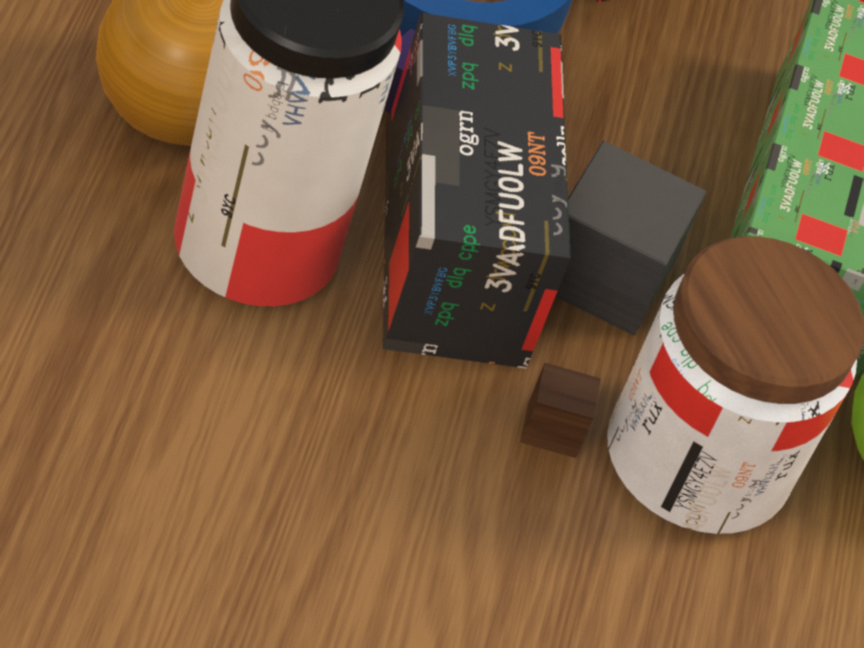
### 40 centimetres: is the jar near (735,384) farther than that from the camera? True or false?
true

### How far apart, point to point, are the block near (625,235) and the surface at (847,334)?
Just about 11.8 centimetres.

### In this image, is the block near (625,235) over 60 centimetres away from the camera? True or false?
true

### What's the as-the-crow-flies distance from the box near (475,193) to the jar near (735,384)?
About 13.4 centimetres.

